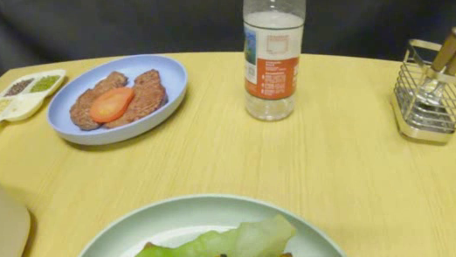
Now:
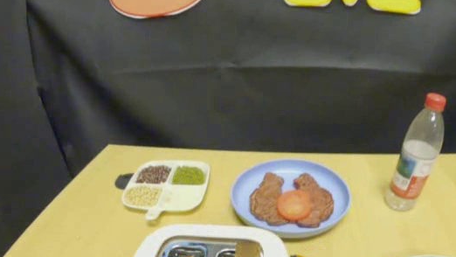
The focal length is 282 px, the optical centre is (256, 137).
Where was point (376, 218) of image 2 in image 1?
[219, 129]
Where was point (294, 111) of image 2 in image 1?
[180, 13]
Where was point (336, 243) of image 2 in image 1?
[142, 158]
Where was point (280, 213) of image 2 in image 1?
[91, 115]
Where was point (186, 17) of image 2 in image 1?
out of view
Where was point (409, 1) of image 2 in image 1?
out of view
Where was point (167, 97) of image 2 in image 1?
[57, 17]
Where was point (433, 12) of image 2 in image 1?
out of view
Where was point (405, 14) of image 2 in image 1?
out of view
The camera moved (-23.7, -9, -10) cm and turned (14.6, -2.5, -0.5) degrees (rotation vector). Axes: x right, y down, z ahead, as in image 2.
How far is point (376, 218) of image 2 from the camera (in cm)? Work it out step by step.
In image 1: (219, 129)
Lens distortion: too large to triangulate
Depth ≈ 43.1 cm
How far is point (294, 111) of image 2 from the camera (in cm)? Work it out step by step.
In image 1: (180, 13)
Lens distortion: too large to triangulate
Depth ≈ 71.3 cm
